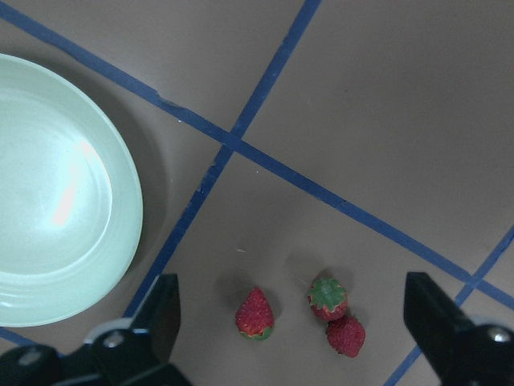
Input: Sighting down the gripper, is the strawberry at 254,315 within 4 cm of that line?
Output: Nope
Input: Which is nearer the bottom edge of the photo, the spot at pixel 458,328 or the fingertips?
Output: The spot at pixel 458,328 is nearer the bottom of the photo than the fingertips.
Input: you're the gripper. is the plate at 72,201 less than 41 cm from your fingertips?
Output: Yep
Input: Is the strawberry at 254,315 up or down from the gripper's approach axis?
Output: It's down in the gripper's frame.
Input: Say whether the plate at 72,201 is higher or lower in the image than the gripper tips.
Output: The plate at 72,201 is higher in the image.
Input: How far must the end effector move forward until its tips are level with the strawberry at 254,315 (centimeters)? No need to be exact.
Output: Still 12 cm.
